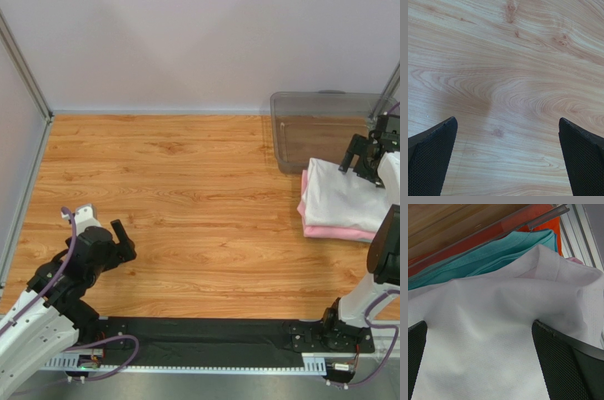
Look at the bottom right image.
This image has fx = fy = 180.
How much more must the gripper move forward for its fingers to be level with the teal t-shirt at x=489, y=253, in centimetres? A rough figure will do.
Approx. 6 cm.
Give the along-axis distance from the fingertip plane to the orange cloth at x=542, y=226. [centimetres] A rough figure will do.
Approx. 7 cm.
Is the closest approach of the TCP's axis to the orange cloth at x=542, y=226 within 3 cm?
No.
